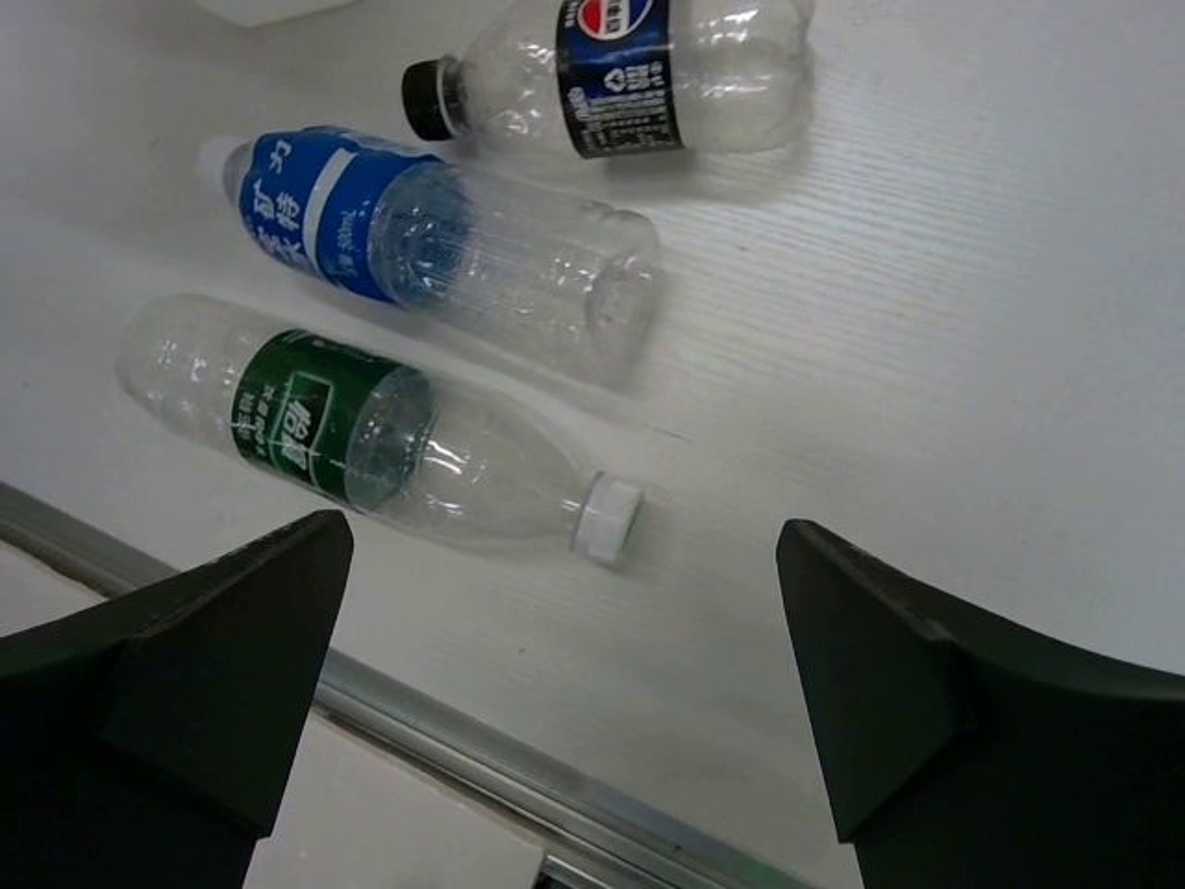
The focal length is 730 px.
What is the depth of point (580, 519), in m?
0.27
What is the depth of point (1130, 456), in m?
0.26
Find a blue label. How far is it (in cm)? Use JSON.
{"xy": [611, 41], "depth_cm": 24.5}
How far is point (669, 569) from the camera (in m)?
0.31
